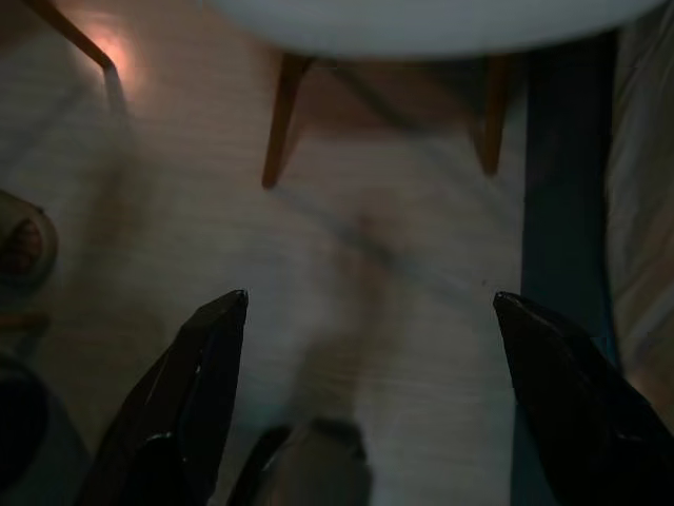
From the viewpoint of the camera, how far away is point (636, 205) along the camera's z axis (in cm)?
40.0

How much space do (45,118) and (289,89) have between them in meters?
0.528

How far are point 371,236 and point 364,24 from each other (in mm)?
394

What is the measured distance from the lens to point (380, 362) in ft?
1.997

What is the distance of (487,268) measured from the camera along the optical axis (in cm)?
63.7

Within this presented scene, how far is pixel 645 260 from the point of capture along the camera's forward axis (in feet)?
1.252

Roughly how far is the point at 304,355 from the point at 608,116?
484mm

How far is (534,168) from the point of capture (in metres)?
0.642

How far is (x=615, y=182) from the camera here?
1.426 feet

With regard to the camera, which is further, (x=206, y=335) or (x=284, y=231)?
(x=284, y=231)

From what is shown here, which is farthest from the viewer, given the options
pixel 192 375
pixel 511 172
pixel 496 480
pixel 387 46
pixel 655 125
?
pixel 511 172

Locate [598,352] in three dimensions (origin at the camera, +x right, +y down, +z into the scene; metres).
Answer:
(0.049, 0.020, 0.079)

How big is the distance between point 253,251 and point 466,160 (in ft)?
1.200

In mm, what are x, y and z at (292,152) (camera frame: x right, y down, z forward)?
(-72, -155, 686)

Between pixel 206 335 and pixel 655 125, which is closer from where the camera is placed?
pixel 206 335

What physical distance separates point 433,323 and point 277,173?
0.324 metres

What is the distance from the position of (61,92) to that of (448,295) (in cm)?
76.3

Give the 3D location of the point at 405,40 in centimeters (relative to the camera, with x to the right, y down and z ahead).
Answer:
(4.7, -14.2, 28.9)

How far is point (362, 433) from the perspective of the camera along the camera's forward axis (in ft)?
1.928

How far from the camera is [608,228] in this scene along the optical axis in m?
0.440

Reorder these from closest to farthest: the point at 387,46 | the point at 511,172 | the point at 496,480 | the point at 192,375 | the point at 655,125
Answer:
1. the point at 192,375
2. the point at 387,46
3. the point at 655,125
4. the point at 496,480
5. the point at 511,172

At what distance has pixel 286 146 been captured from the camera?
0.689 m

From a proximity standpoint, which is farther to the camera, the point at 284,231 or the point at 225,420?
the point at 284,231
